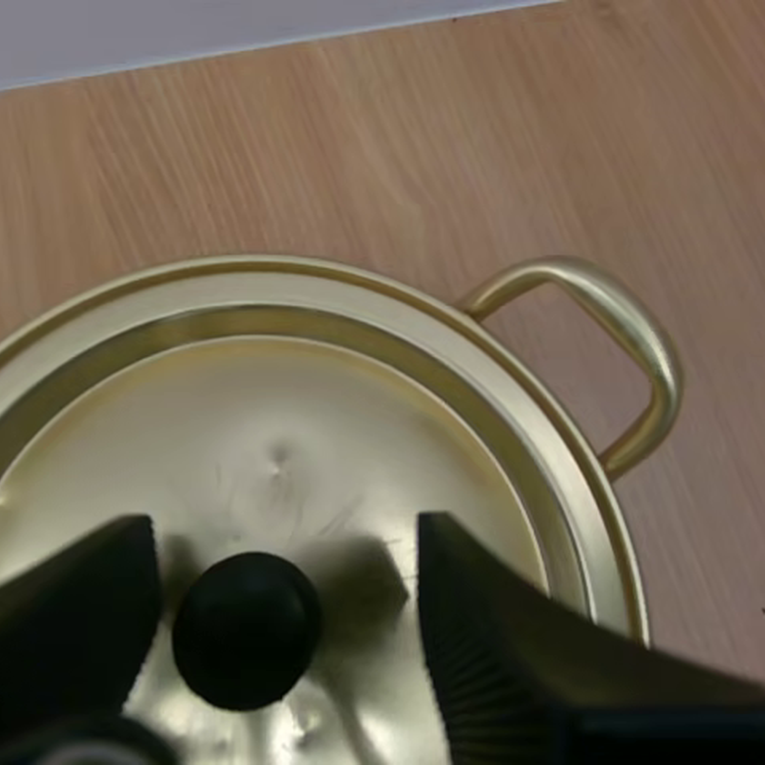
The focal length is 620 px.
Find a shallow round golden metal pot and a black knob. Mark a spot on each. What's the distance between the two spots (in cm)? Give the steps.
Shallow round golden metal pot: pixel (276, 405), depth ≈ 14.2 cm
Black knob: pixel (249, 620), depth ≈ 11.7 cm
Difference across the image ≈ 4.0 cm
Depth difference = 14.2 − 11.7 = 2.5 cm
Distance = √(difference across the image² + depth difference²) = √(4.0² + 2.5²) = 4.7 cm
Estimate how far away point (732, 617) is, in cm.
20.7
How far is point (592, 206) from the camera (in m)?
0.243
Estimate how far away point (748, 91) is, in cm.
26.5
